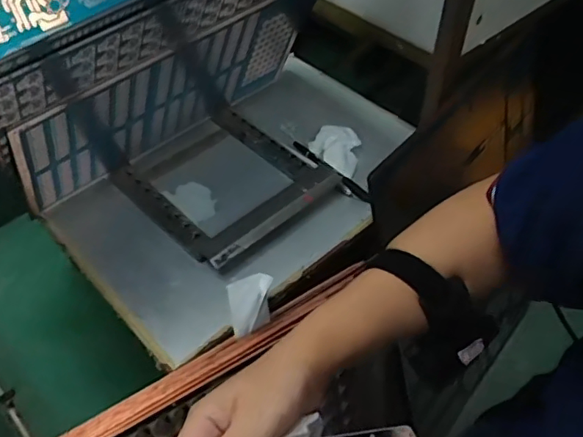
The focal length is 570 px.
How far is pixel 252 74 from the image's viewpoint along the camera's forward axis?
0.758 metres

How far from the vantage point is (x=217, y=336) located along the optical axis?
1.909 feet

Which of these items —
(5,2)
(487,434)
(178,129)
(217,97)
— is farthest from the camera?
(217,97)

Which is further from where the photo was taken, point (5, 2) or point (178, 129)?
point (178, 129)

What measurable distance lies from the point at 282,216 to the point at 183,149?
7.67 inches

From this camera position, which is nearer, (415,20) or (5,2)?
(5,2)

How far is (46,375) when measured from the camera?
40.50 inches

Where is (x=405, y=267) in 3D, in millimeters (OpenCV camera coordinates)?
(81, 35, 406)

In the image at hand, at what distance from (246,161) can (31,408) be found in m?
0.609

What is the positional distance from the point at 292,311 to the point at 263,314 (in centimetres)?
3.2

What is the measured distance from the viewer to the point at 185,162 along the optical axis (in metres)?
0.752

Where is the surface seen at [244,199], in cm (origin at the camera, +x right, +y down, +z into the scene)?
(-6.0, -2.4, 72.0)

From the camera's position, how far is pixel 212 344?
1.896 feet

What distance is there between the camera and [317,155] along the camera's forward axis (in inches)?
29.52

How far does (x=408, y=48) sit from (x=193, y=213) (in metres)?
0.353

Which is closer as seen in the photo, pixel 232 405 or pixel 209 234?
pixel 232 405

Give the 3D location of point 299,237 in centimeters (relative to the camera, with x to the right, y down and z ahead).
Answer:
(1.0, 2.3, 67.7)

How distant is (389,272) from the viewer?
1.335ft

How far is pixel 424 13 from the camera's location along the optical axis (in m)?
0.728

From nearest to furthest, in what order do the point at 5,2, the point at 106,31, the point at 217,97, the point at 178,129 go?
the point at 106,31, the point at 5,2, the point at 178,129, the point at 217,97

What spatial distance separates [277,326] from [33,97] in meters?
0.315

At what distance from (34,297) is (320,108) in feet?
2.141

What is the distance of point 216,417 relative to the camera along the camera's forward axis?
34.2cm
